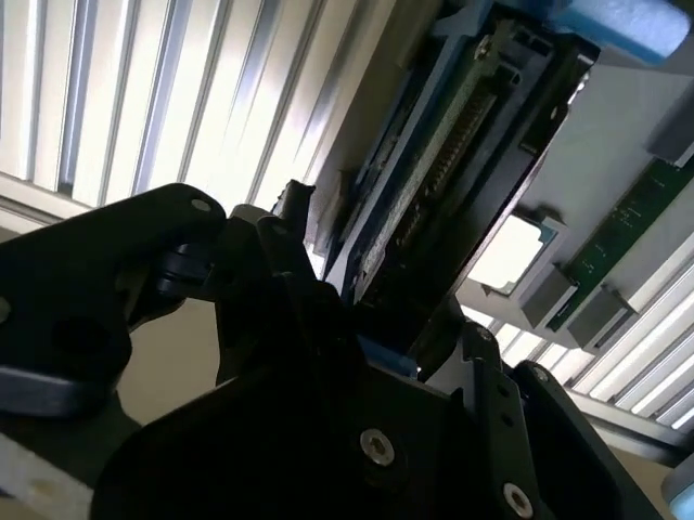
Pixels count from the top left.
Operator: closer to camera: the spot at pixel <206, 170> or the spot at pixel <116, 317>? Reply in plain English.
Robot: The spot at pixel <116, 317>, by the look of it.
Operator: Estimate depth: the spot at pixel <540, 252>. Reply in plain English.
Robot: The camera is 24.7 cm from the spot at pixel <540, 252>.
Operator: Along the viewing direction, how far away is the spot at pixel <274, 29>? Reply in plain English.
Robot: That's 20.9 cm.
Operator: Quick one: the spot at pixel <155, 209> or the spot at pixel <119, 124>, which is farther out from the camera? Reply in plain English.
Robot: The spot at pixel <119, 124>, it's more distant.
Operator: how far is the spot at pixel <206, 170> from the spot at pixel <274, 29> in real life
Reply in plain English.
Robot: Somewhere around 8.6 cm.
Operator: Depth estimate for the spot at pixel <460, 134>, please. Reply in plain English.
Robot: I'd say 10.5 cm.
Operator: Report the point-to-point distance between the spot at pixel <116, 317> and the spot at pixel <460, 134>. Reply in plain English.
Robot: It's about 8.5 cm.
